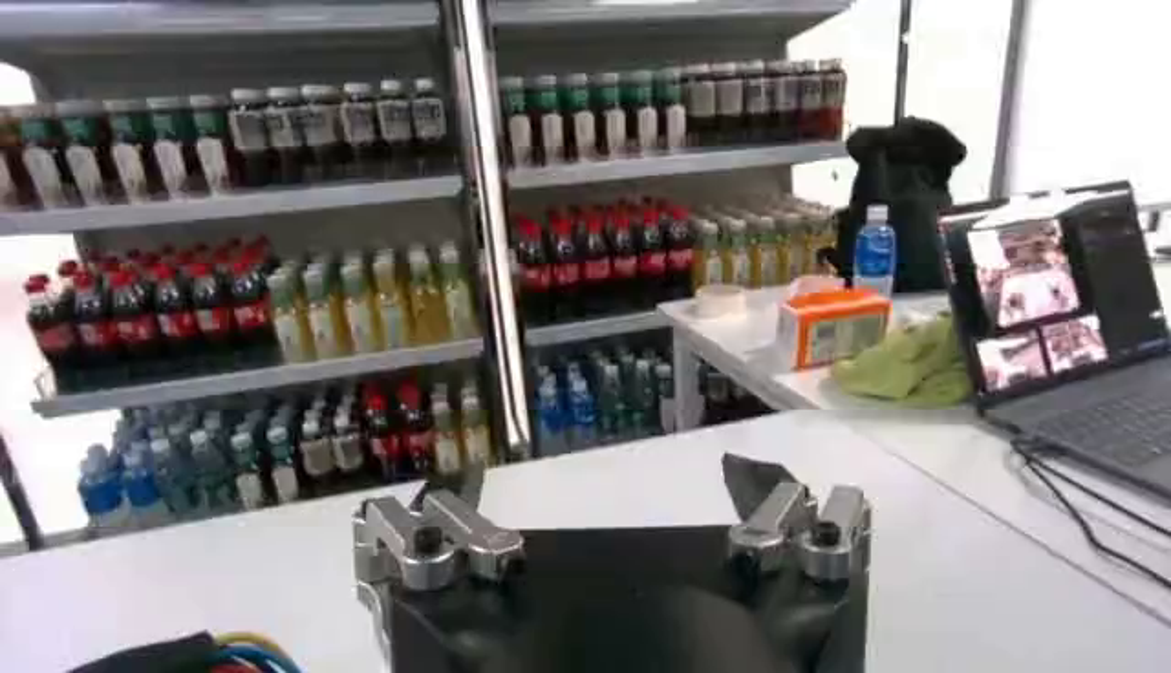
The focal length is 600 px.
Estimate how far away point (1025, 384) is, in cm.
70.0
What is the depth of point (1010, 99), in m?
2.404
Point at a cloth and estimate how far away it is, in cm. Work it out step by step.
Pixel: (908, 370)
Edge pixels: (888, 335), (908, 405)
Span in pixels = sqrt((908 - 888)**2 + (405 - 335)**2) = 73 px
Real span ~ 9.6 cm
Distance from the camera = focal length * real span / span in pixels = 600 * 9.6 / 73 = 78.9 cm
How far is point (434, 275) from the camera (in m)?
1.360
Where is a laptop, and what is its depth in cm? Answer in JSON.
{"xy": [1047, 277], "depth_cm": 73.5}
